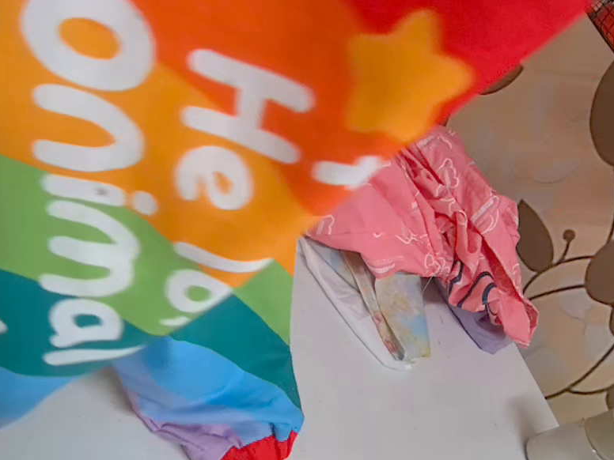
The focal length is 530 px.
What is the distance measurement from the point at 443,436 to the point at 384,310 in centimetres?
14.2

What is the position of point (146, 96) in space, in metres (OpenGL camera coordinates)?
(-0.029, 0.022, -0.102)

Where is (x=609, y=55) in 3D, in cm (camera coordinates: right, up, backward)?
(43.7, 22.9, -79.8)

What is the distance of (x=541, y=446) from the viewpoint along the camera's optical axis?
607mm

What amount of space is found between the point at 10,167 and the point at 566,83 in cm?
88.0

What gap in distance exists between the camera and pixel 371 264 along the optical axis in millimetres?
562

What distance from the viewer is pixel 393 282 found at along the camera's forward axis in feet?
2.05

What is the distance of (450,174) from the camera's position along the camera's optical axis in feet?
2.20

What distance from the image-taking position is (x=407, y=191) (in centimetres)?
62.6

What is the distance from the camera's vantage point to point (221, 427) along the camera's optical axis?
0.33 metres

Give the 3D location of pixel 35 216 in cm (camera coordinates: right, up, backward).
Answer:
(-6.0, 0.2, -11.8)

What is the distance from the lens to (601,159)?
0.79 meters

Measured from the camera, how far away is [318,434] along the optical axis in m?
0.43

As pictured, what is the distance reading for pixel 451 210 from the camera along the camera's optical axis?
65.2 cm
